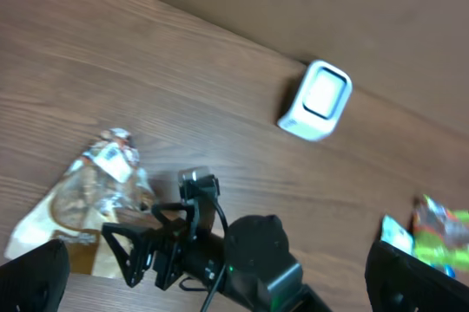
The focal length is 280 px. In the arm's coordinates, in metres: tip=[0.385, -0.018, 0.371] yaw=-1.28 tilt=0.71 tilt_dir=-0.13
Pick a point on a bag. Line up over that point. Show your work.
Bag: pixel (87, 204)
Going straight down, the gripper lands at: (133, 217)
Error right in the picture ~ -0.066 m
Error up in the picture ~ 0.020 m
Picture right, in the arm's axes = (cos(yaw), sin(yaw)) = (cos(-1.28), sin(-1.28)) = (0.287, -0.958)
Picture up, in the arm's axes = (-sin(yaw), cos(yaw)) = (0.958, 0.287)
Move = error right * picture right + error up * picture up = -0.066 * (0.287, -0.958) + 0.020 * (0.958, 0.287) = (0.000, 0.069) m
Goal = tip + move = (0.385, -0.018) + (0.000, 0.069) = (0.385, 0.051) m
Length of the move = sqrt(0.000**2 + 0.069**2) = 0.069 m
Already lined up (within 0.02 m)? 0.069 >= 0.02, so no
